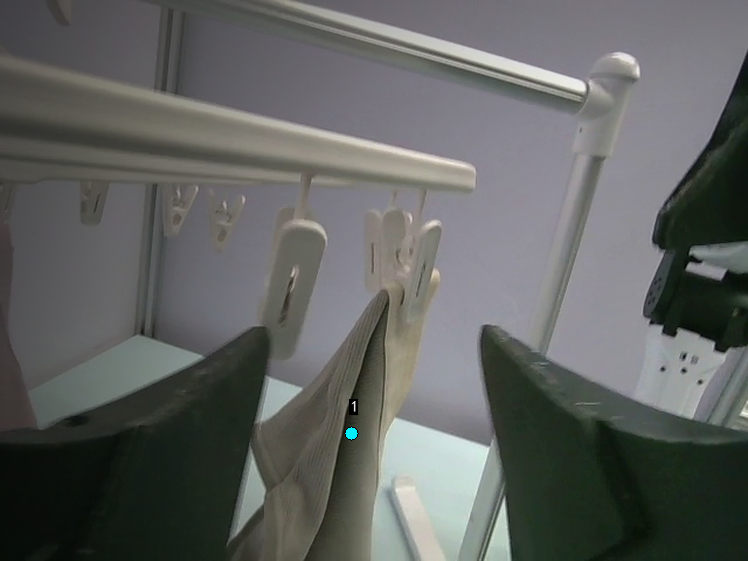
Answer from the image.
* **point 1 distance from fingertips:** 2.4 in
